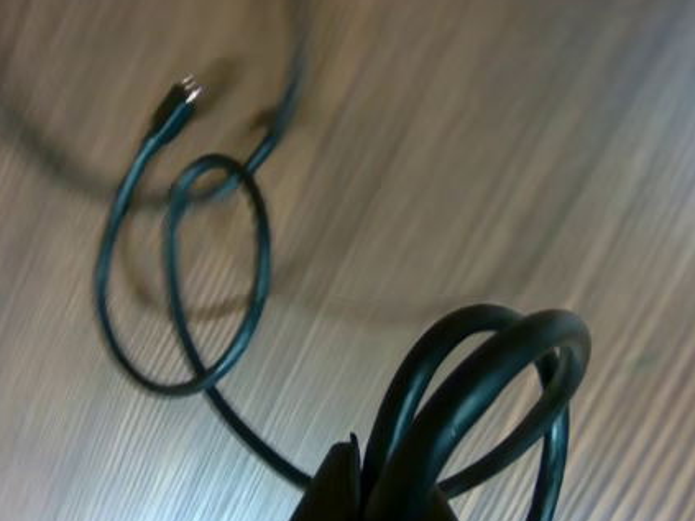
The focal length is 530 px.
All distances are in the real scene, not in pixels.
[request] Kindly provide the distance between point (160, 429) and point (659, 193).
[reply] Approx. 24.0cm
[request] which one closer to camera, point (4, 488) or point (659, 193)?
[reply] Point (659, 193)
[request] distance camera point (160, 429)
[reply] Approx. 24.7cm
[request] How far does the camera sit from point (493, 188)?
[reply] Approx. 21.9cm
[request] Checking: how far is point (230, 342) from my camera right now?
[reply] Approx. 23.8cm
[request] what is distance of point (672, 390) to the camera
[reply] Approx. 21.3cm
